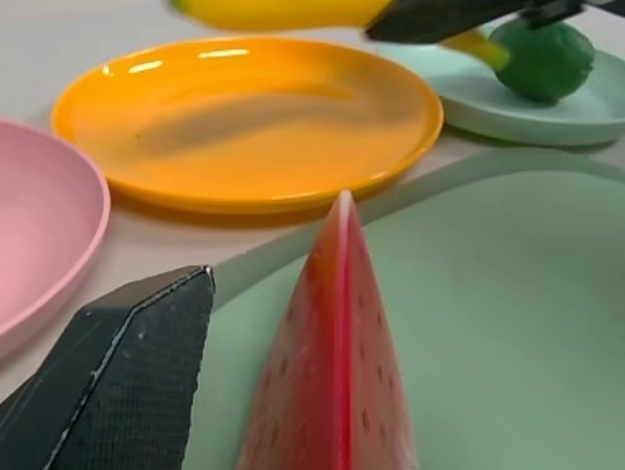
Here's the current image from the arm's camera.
spatial distance pixel (x=500, y=68) to the pale mint green round plate located at (x=592, y=104) (mm) ... 69
distance camera to the pale mint green round plate located at (x=592, y=104) (mm) ... 422
depth to pixel (x=413, y=144) (mm) ... 333
pixel (x=122, y=319) distance from pixel (x=79, y=284) (mm) ... 184
nearer item, pixel (x=492, y=287) vs pixel (x=173, y=305) ... pixel (x=173, y=305)
line length pixel (x=492, y=287) to pixel (x=413, y=144) (mm) ... 109
